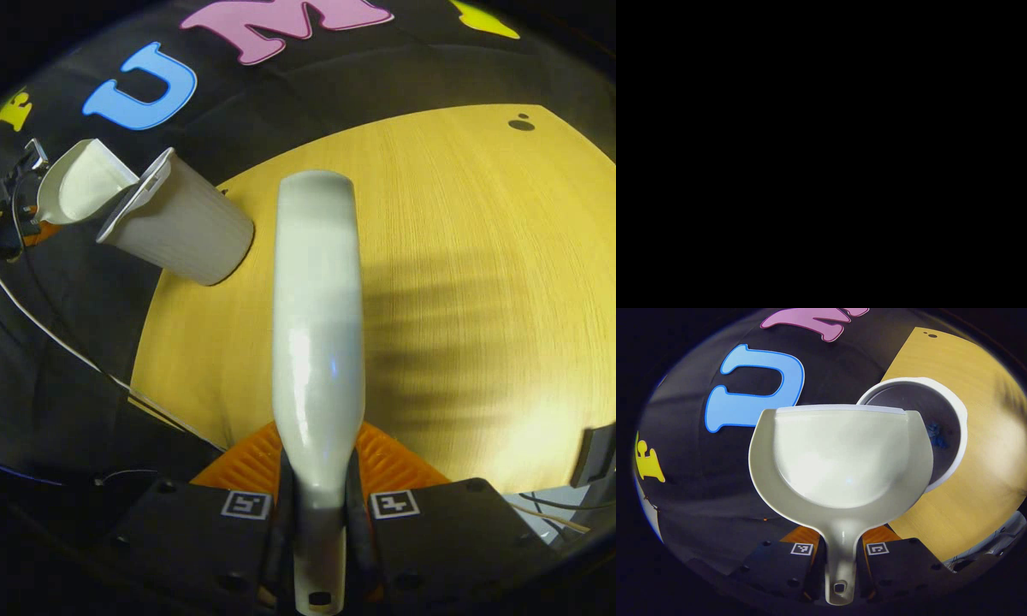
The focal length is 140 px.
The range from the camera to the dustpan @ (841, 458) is 142mm.
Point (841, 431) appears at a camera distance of 143mm.
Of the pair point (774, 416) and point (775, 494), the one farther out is point (774, 416).
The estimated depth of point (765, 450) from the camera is 146mm.
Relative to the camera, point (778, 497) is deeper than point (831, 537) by 30mm.
